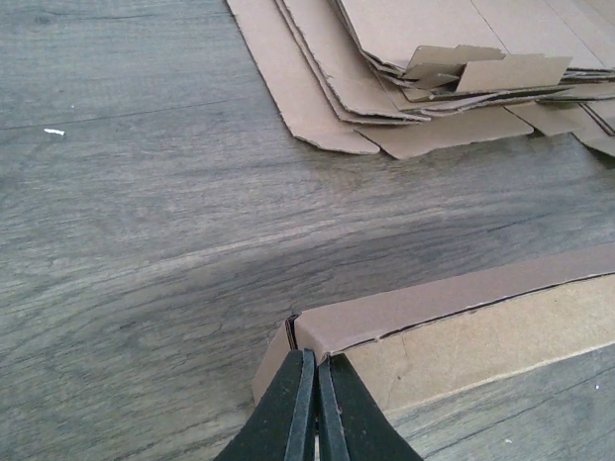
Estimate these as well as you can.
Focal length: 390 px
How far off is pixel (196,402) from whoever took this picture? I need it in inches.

Estimated at 8.3 in.

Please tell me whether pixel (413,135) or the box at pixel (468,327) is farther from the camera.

That's pixel (413,135).

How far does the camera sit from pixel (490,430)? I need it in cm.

It's about 22.9 cm away.

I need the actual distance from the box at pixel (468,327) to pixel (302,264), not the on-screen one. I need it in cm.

Looks like 16.6 cm.

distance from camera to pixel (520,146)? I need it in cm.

37.8 cm from the camera.

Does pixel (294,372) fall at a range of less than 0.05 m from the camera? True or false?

false

